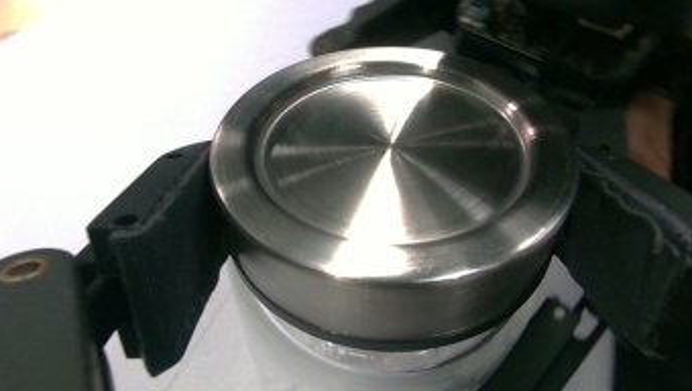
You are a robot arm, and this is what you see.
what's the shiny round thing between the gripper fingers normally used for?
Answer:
closing a jar
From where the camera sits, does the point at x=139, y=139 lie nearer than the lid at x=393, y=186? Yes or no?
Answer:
No.
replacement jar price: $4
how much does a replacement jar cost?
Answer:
$4
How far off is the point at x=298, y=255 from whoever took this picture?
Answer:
7.9cm.
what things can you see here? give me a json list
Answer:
["metal lid", "clear jar", "black gripper fingers", "white surface"]
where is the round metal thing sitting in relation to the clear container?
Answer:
on top of it
